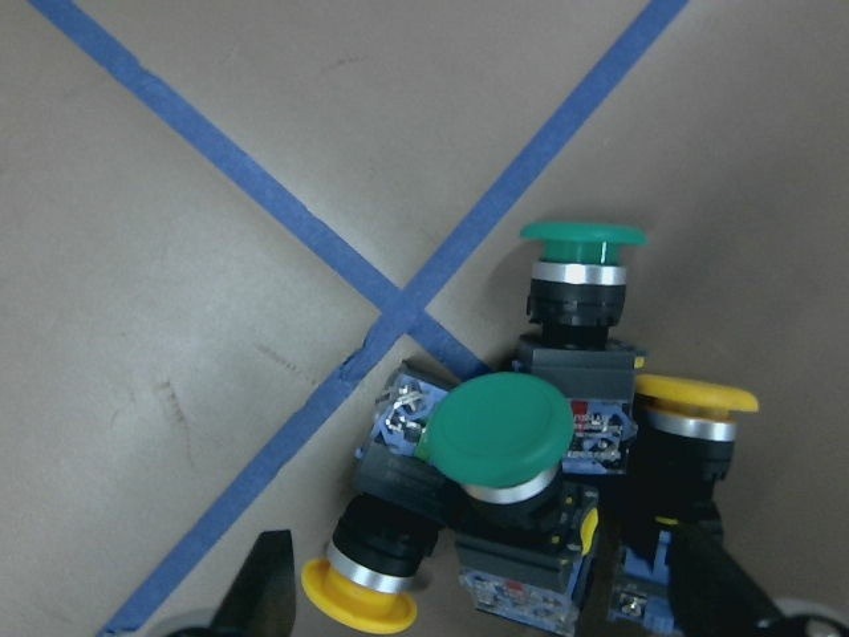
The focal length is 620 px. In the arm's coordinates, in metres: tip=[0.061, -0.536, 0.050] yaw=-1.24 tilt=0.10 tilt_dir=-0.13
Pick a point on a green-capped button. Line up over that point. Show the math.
Green-capped button: pixel (499, 430)
Where the gripper would land: (468, 517)
Gap right in the picture ≈ 0.007 m
Gap up in the picture ≈ 0.028 m
Picture right, in the arm's axes = (cos(yaw), sin(yaw)) = (cos(-1.24), sin(-1.24)) = (0.325, -0.946)
Picture up, in the arm's axes = (-sin(yaw), cos(yaw)) = (0.946, 0.325)
Move = gap right · picture right + gap up · picture up = 0.007 · (0.325, -0.946) + 0.028 · (0.946, 0.325) = (0.029, 0.002) m
Target = tip + move = (0.061, -0.536) + (0.029, 0.002) = (0.090, -0.534) m
Distance to move = √(0.029² + 0.002²) = 0.029 m
Lined up before moving (within 0.02 m)? 0.029 ≥ 0.02, so no
